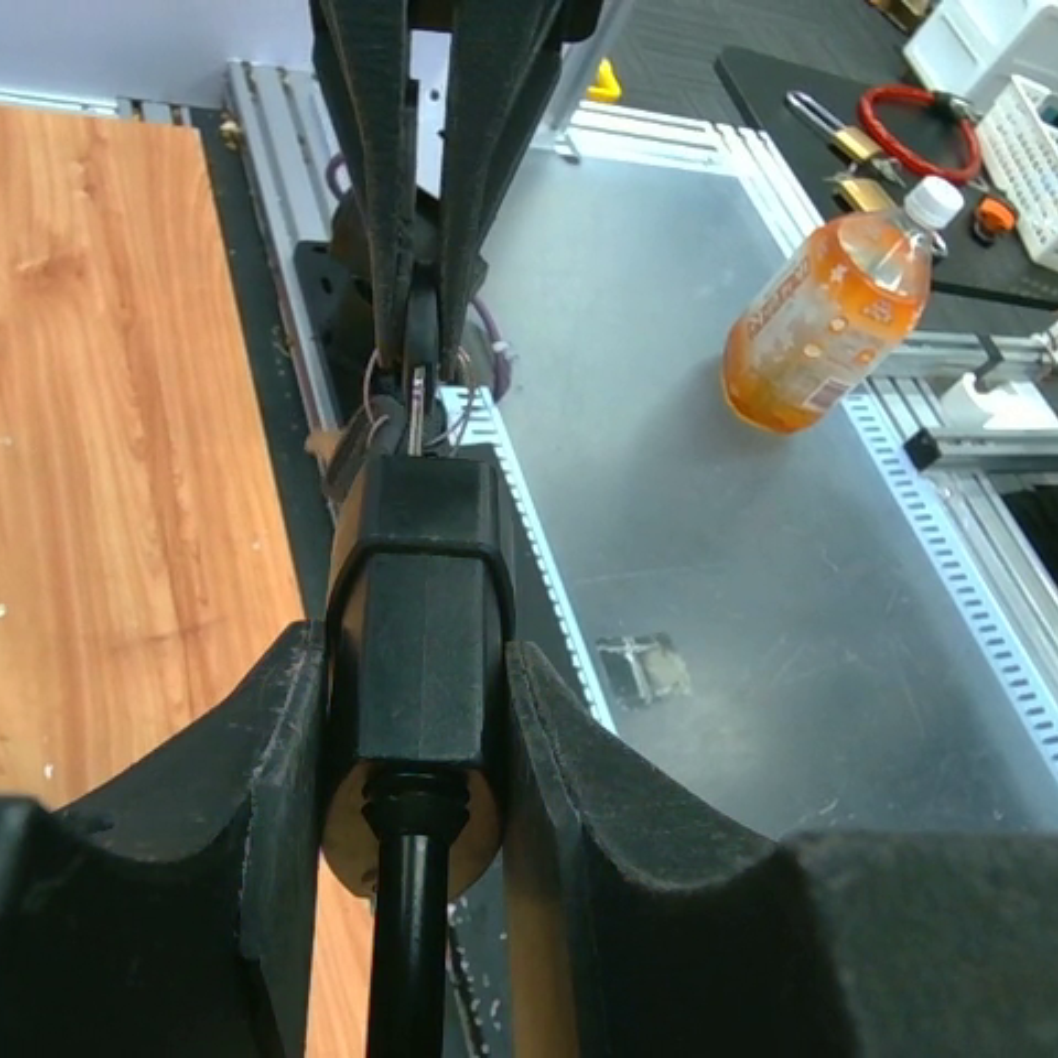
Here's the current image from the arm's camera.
Query: Which way, right or left, should the robot turn its wrist to bring the orange bottle @ x=836, y=309 to the middle of the picture? Format: JSON
Result: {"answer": "right"}
Query: To slide the orange bottle @ x=836, y=309 toward the centre of the photo, which side of it should I push, left or right? Format: JSON
Result: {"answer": "right"}
